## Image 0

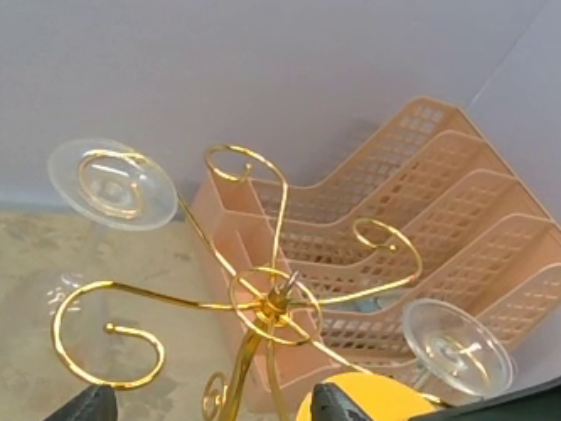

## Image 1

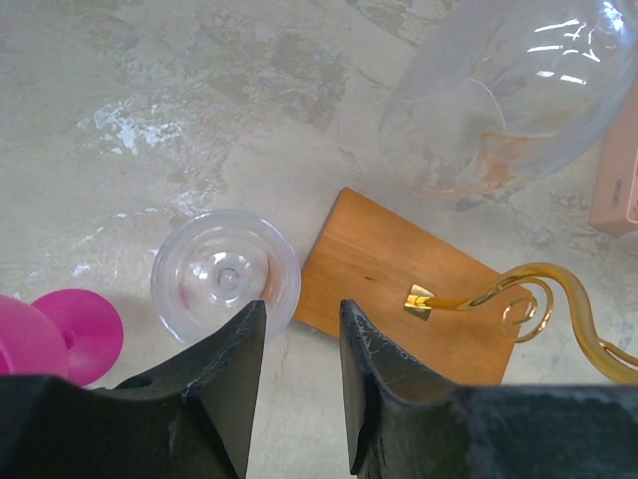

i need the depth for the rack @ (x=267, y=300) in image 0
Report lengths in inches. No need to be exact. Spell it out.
fourteen inches
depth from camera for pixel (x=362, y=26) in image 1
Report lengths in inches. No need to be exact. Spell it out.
fifteen inches
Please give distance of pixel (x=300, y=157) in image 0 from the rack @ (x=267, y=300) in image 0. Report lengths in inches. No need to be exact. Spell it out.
twenty-six inches
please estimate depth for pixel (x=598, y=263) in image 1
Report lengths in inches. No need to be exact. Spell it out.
seventeen inches
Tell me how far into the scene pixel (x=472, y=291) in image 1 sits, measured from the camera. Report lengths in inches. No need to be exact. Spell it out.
fourteen inches
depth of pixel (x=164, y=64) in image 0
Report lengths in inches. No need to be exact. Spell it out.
thirty-one inches
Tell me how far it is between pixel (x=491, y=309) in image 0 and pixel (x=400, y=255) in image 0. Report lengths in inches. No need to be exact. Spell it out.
seven inches
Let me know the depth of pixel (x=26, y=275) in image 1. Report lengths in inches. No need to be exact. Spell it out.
eleven inches
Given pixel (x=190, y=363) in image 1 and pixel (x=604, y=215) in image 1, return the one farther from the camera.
pixel (x=604, y=215) in image 1
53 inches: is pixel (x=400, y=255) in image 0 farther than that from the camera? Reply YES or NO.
NO
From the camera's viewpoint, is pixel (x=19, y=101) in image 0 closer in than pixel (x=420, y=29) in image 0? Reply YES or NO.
YES
